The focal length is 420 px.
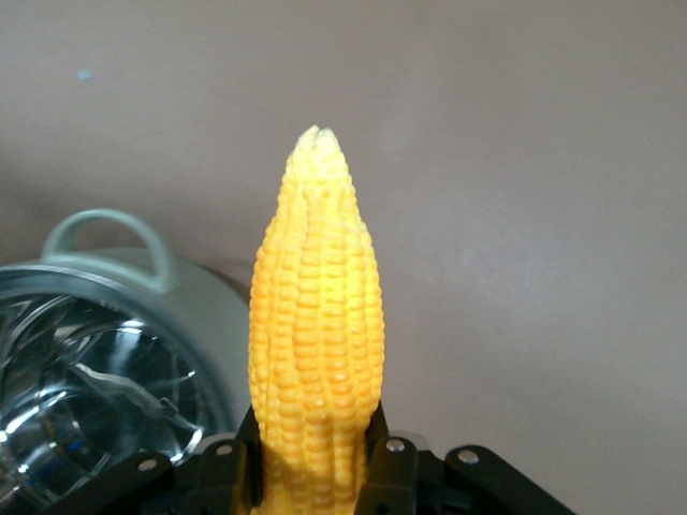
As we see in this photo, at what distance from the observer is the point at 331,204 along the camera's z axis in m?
0.134

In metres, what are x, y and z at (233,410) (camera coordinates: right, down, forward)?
(-0.063, 0.085, 0.232)

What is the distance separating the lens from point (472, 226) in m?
0.361

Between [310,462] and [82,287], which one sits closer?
[310,462]

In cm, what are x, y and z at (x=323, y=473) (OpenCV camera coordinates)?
(-0.7, 6.7, 12.9)

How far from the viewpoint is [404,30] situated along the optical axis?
1.139 feet

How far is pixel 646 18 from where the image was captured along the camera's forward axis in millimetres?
350

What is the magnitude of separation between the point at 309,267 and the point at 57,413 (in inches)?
12.47

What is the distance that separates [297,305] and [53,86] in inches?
14.03

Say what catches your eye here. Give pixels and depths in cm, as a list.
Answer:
- corn (317, 333): 12.8 cm

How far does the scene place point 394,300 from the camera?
1.198ft

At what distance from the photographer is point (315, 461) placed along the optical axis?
12.8 cm

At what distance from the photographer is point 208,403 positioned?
238mm

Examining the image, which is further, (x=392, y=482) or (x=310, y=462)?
(x=310, y=462)

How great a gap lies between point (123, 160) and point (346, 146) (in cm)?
19.0

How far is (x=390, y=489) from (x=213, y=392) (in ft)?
0.550

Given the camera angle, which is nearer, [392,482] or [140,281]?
[392,482]

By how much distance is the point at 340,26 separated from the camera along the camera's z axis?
346mm
